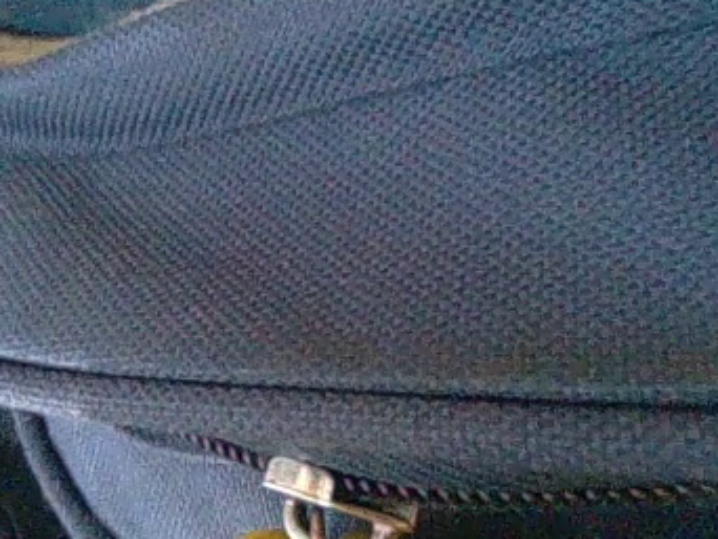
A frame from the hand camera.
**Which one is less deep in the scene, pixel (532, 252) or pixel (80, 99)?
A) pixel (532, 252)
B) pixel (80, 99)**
A

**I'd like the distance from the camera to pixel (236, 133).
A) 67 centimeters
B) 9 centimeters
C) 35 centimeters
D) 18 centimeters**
B

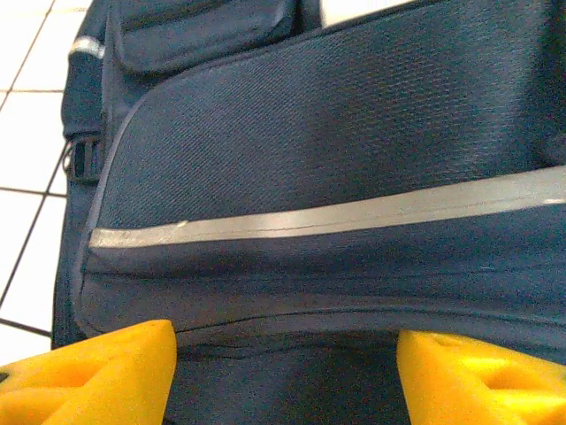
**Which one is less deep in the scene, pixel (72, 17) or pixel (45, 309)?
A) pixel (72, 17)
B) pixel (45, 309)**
B

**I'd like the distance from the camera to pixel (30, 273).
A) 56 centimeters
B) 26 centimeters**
B

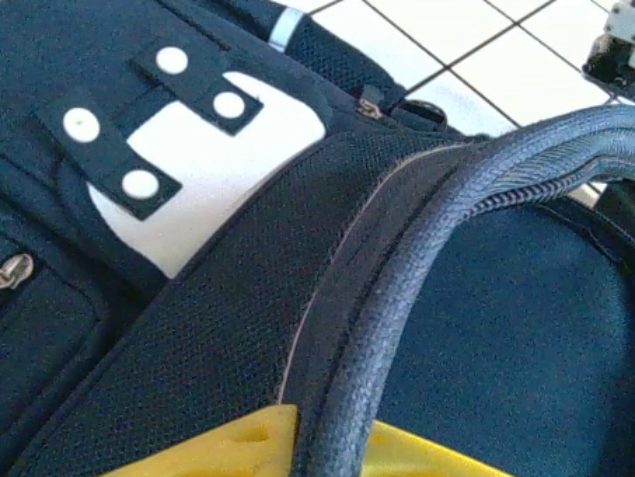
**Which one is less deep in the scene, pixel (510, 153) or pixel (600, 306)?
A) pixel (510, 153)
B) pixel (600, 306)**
A

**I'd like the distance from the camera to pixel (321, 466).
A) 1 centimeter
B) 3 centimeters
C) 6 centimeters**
C

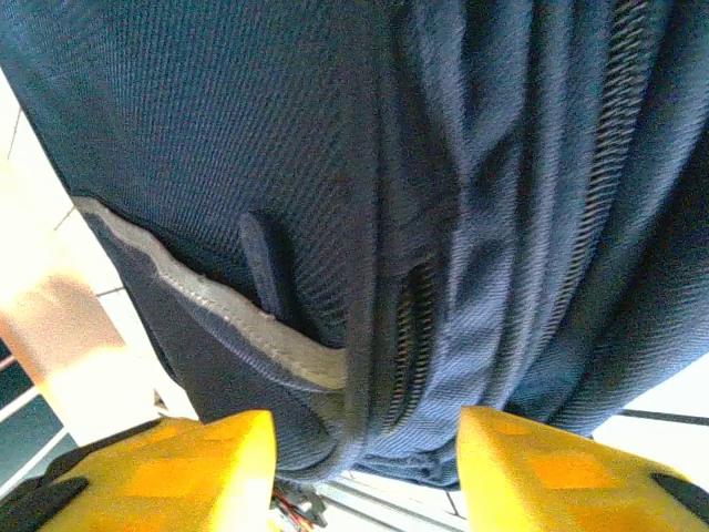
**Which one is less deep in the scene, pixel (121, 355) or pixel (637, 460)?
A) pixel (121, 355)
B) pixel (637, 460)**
B

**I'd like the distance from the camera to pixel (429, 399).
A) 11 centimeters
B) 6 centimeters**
A

